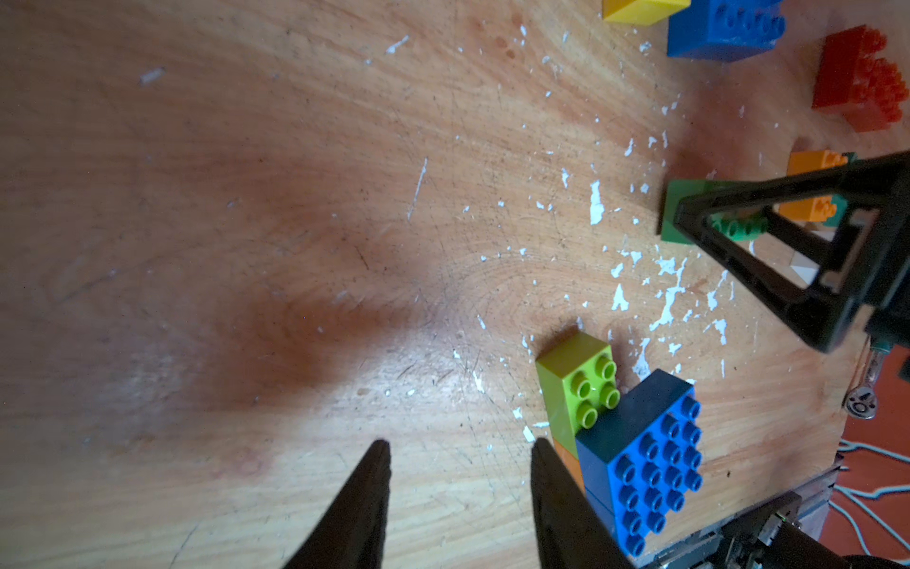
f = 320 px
if the hand moves 2.5 in straight ahead, does it still fall short of the blue brick located at (640, 459)
True or false?

false

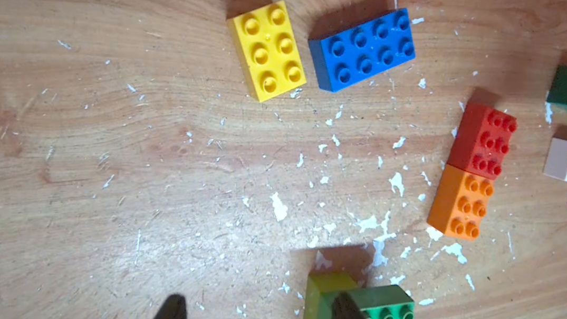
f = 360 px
if the hand moves 12 in straight ahead, does it still fall short of the orange brick located at (465, 190)
True or false?

false

